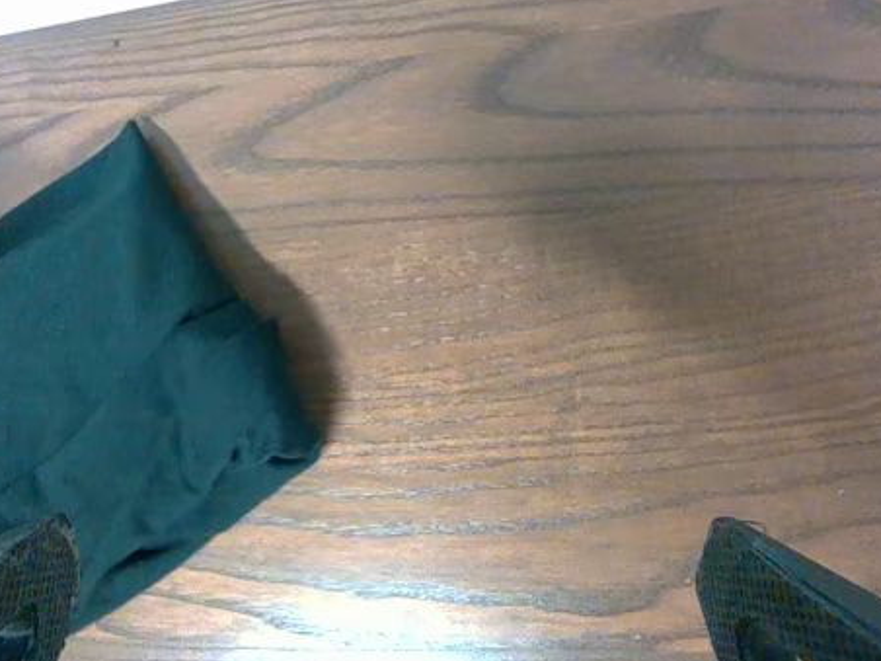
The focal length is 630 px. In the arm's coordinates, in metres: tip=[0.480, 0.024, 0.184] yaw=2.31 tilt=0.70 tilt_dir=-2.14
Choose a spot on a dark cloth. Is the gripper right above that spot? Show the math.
Dark cloth: pixel (73, 361)
Going straight down, the gripper lands at: (481, 519)
Error right in the image: about -0.205 m
Error up in the image: about 0.075 m
Image right, in the arm's axes = (cos(yaw), sin(yaw)) = (cos(2.31), sin(2.31)) = (-0.674, 0.739)
Image up, in the arm's axes = (-sin(yaw), cos(yaw)) = (-0.739, -0.674)
Move = error right * image right + error up * image up = -0.205 * (-0.674, 0.739) + 0.075 * (-0.739, -0.674) = (0.083, -0.202) m
Goal = tip + move = (0.480, 0.024) + (0.083, -0.202) = (0.563, -0.178) m
Distance to move = sqrt(0.083^2 + (-0.202)^2) = 0.218 m
Lined up (within 0.02 m)? 0.218 >= 0.02, so no
